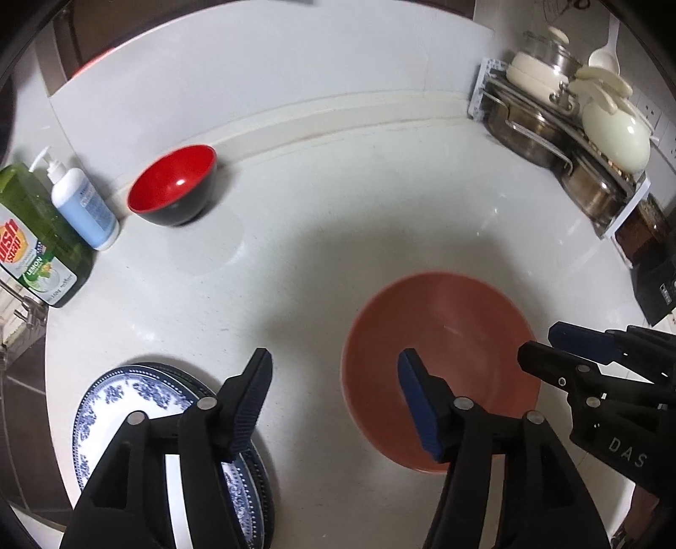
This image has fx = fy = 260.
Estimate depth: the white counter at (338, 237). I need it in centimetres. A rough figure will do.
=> Around 25cm.
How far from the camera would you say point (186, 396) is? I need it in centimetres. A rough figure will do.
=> The depth is 15cm.
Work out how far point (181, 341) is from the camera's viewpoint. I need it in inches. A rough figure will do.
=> Its depth is about 8in.
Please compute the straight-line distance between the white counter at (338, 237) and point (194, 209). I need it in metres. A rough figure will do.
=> ~0.16m
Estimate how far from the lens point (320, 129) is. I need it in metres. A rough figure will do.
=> Somewhere near 0.35m.
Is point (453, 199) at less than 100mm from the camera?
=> no
